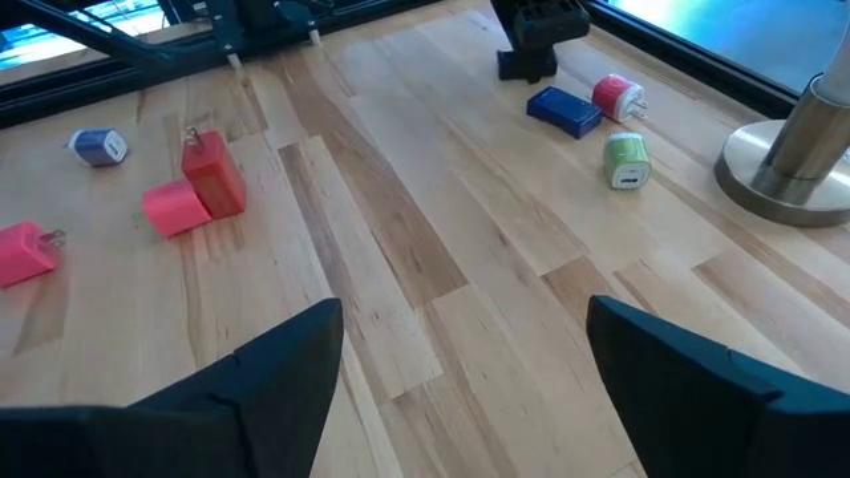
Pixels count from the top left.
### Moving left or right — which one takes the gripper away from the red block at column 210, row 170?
right

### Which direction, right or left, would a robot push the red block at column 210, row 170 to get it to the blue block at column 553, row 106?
right

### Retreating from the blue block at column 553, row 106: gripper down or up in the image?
down

